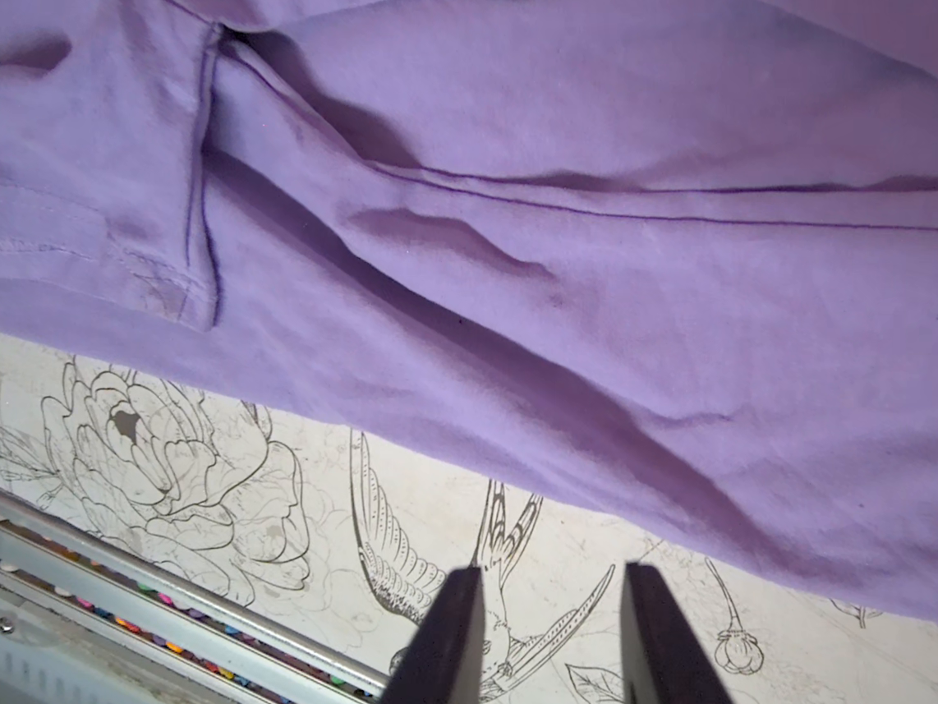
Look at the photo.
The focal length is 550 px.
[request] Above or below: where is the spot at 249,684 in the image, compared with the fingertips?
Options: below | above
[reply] below
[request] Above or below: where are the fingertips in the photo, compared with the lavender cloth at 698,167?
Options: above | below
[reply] below
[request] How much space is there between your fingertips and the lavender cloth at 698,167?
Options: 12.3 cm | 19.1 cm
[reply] 12.3 cm
